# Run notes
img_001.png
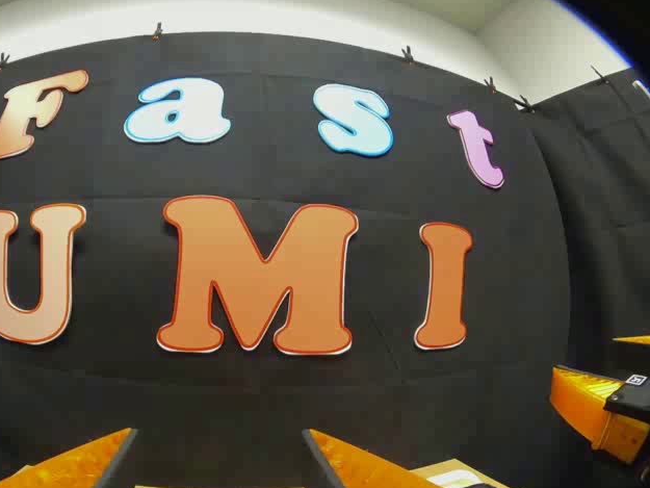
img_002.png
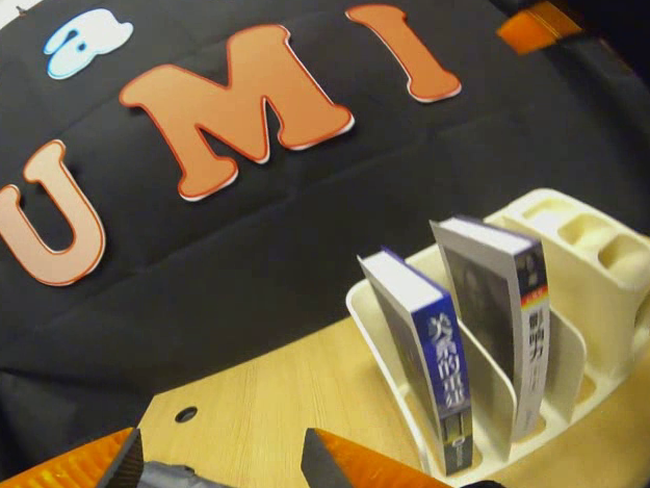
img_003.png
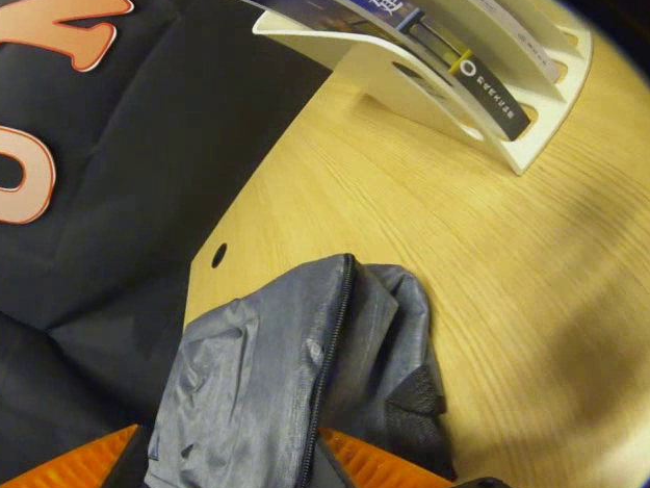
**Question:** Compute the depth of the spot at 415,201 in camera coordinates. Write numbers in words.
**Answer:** Thirty-one centimetres

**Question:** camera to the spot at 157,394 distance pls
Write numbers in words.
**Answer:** Seventy-nine centimetres

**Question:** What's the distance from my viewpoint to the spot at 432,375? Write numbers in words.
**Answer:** Seventeen centimetres

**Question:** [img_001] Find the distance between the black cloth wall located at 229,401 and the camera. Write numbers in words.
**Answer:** Fifty-seven centimetres

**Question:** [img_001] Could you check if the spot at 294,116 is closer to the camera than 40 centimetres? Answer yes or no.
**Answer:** No

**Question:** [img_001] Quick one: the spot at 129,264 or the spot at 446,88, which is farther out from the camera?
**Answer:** The spot at 446,88

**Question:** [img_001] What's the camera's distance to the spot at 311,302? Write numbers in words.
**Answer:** Sixty-three centimetres

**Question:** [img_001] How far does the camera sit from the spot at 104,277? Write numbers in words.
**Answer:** Fifty-three centimetres

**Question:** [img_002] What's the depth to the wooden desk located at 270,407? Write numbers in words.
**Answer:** Fifty-three centimetres

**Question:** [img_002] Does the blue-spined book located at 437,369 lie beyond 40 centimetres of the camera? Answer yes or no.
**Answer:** No

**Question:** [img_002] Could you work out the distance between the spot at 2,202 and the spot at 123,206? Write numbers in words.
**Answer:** Thirty-six centimetres

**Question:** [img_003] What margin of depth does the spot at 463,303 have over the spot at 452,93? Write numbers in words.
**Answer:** Four centimetres

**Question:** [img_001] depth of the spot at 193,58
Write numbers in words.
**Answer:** Seventy centimetres

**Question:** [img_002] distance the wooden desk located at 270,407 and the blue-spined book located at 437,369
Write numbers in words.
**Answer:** Forty-two centimetres

